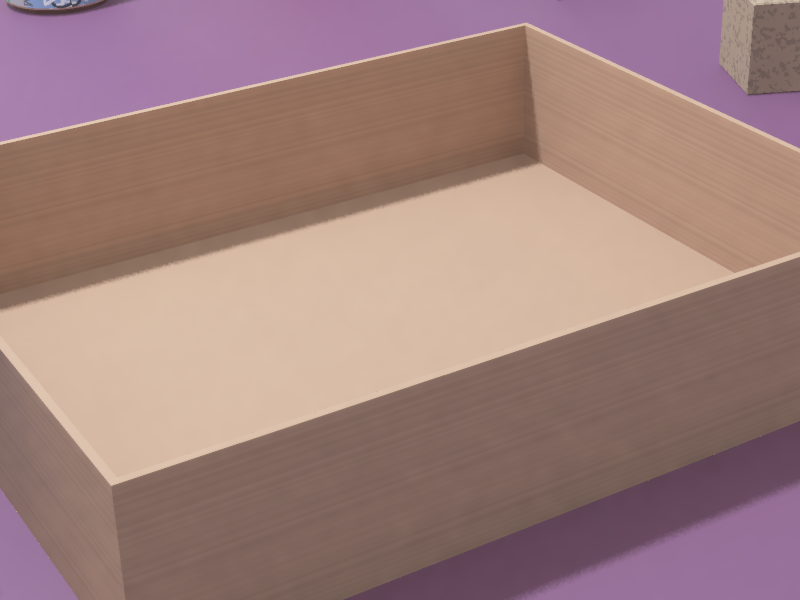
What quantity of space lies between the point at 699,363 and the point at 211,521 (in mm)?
170

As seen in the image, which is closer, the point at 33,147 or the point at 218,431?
the point at 218,431

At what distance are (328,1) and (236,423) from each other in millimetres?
469

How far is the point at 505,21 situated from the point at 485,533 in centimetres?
49.4

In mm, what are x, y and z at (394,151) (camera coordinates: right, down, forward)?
(-2, -65, 732)

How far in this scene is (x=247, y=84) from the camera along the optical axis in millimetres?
867

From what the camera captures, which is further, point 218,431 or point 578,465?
point 218,431

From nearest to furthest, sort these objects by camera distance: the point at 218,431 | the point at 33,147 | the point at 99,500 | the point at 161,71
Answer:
the point at 99,500
the point at 218,431
the point at 33,147
the point at 161,71

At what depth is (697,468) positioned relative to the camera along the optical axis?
1.789 ft

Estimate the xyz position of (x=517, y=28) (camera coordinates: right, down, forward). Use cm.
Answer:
(5.2, -12.0, 74.0)

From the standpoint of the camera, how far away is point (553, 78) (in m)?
0.73

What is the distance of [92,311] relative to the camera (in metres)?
0.64

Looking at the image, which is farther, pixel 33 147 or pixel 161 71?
pixel 161 71

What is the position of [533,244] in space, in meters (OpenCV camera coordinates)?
(0.055, -0.023, 0.687)

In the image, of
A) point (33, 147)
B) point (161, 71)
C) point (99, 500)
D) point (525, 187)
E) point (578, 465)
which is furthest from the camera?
point (161, 71)

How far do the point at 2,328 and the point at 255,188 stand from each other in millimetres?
126

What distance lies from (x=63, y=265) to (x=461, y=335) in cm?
16.6

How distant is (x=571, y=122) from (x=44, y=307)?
242 mm

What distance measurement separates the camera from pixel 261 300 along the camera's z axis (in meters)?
0.65

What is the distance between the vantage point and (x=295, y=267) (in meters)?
0.67

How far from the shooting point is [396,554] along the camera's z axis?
0.49 metres

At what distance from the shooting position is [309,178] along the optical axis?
71.4 centimetres

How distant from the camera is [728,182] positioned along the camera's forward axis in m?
0.65
